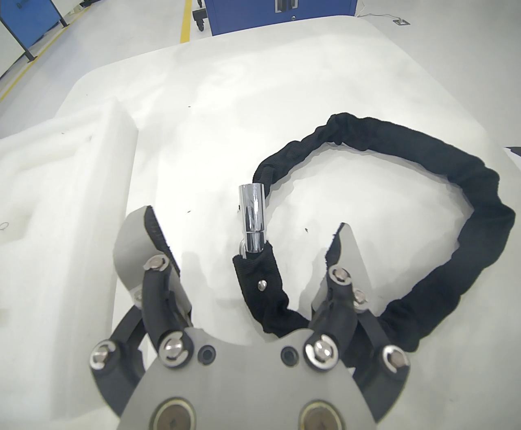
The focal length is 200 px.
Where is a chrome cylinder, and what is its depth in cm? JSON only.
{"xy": [252, 202], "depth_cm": 13.6}
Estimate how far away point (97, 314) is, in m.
0.14
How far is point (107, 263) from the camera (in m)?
0.16
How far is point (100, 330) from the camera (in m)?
0.14
